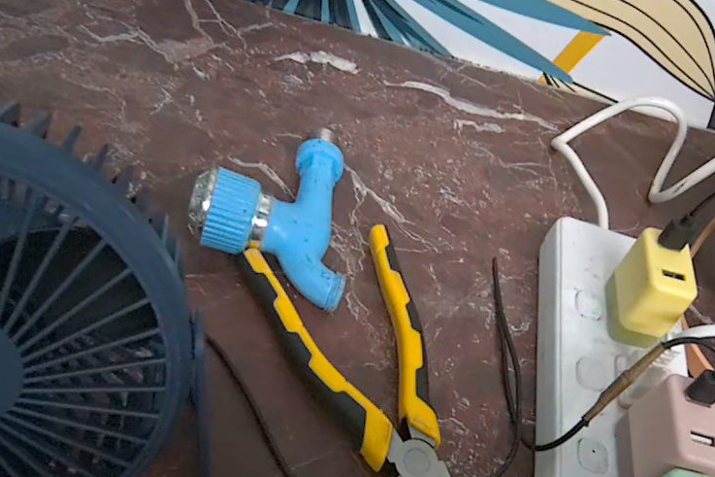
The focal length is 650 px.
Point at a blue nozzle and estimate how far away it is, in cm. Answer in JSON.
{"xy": [238, 221], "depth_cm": 32.1}
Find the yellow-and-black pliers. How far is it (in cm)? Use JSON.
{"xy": [400, 448], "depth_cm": 30.0}
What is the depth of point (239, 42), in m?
0.436
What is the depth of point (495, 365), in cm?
35.9
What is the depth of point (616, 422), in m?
0.324
